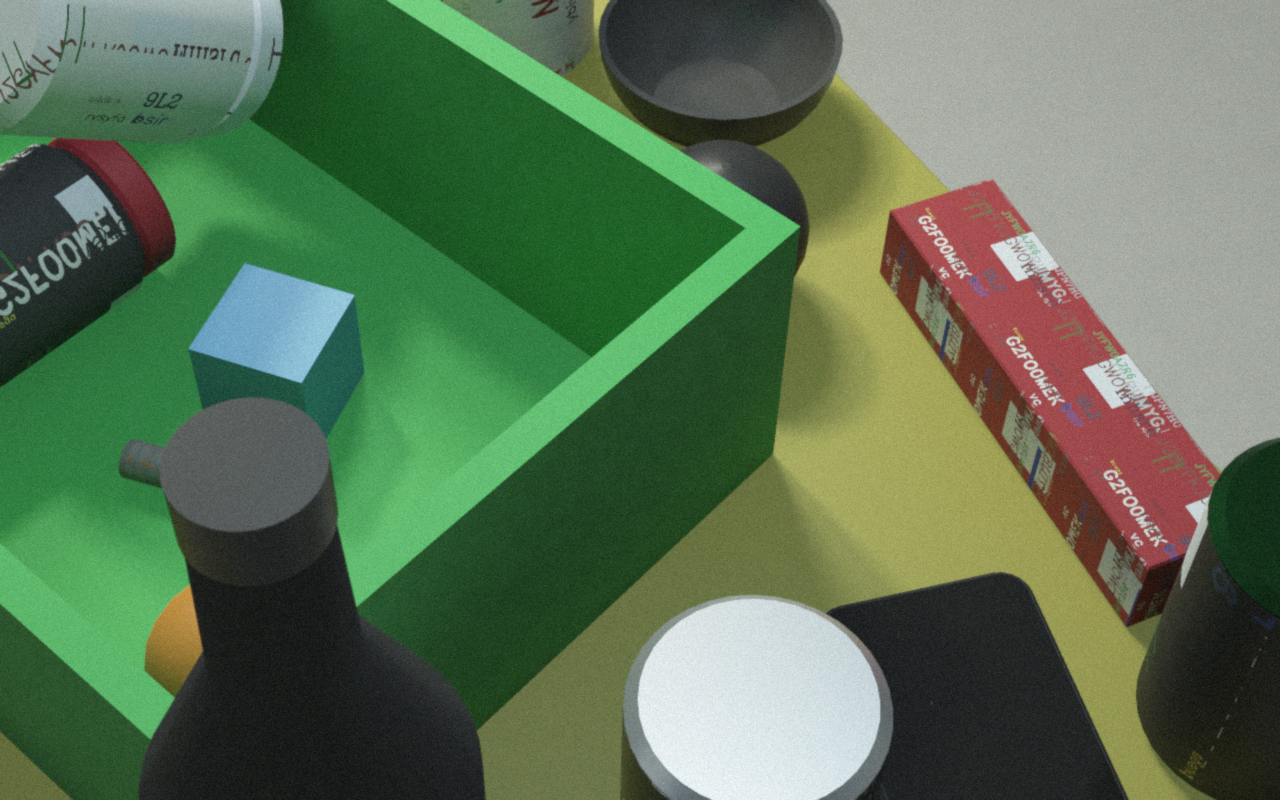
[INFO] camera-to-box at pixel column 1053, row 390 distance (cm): 72.2
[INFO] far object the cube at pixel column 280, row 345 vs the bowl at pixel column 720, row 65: bowl
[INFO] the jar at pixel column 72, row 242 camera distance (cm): 72.8
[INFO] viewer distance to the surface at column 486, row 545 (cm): 60.2
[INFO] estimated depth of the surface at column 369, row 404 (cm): 75.4
